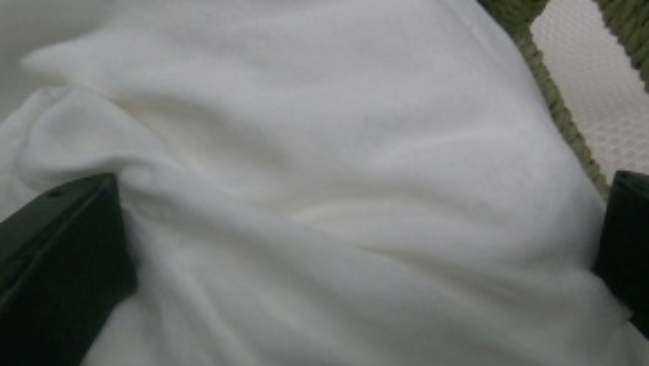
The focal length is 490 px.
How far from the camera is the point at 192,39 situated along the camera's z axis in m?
0.086

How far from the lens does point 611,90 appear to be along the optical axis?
213mm

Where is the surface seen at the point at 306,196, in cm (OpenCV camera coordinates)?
(-0.3, 0.2, 8.4)

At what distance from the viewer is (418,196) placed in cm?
8.0

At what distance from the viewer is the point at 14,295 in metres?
0.060

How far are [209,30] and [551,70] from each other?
6.92 inches

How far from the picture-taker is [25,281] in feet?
0.204

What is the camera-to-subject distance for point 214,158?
0.086 m

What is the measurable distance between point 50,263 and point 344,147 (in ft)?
0.154

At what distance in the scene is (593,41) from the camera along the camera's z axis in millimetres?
221

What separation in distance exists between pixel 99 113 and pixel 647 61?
104 millimetres

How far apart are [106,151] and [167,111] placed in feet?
0.041

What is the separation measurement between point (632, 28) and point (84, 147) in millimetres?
107

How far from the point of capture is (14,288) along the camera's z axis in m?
0.060

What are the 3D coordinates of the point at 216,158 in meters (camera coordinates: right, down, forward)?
(-0.019, -0.004, 0.086)

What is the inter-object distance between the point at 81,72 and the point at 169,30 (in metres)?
0.018

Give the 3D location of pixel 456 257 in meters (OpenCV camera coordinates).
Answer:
(0.020, 0.011, 0.077)

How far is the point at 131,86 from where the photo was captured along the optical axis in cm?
8.5
